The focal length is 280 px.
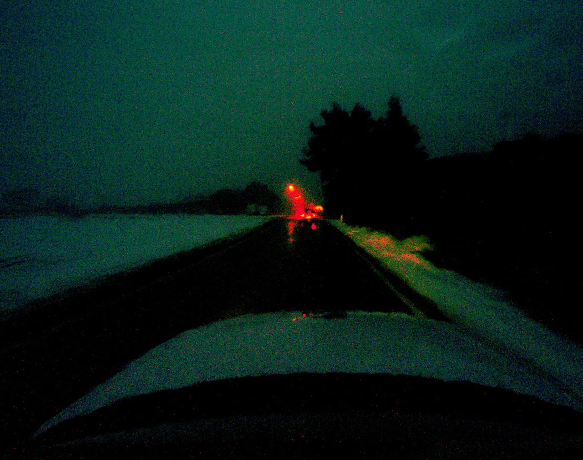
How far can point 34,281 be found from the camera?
24.3ft

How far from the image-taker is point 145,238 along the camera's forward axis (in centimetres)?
1417

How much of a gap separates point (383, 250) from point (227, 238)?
7.75 meters

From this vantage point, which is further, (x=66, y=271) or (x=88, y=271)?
(x=66, y=271)

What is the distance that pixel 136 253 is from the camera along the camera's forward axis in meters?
10.8

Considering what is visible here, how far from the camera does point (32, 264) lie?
8.88 m

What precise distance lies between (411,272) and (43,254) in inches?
442

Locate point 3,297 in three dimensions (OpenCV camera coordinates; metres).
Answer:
(-4.78, 1.10, 5.44)

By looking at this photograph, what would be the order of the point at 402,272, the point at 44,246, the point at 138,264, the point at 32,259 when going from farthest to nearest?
the point at 44,246, the point at 32,259, the point at 138,264, the point at 402,272

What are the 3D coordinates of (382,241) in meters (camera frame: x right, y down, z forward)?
(3.89, 0.46, 11.17)

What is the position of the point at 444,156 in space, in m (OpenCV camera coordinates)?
(5.28, -2.46, 8.65)

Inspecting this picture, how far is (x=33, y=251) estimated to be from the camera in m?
10.7

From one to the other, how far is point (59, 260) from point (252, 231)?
31.7 feet

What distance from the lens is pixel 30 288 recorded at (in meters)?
5.90

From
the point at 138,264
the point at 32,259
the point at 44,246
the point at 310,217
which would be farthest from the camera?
the point at 310,217

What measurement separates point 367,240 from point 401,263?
4.41 meters

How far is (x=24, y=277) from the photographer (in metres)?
7.84

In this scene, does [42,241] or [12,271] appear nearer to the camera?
[12,271]

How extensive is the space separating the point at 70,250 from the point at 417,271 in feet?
37.9

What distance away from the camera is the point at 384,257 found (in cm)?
822

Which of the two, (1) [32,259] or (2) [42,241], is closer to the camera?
(1) [32,259]

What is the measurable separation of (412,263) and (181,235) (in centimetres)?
1283

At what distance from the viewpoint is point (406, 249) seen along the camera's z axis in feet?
28.7
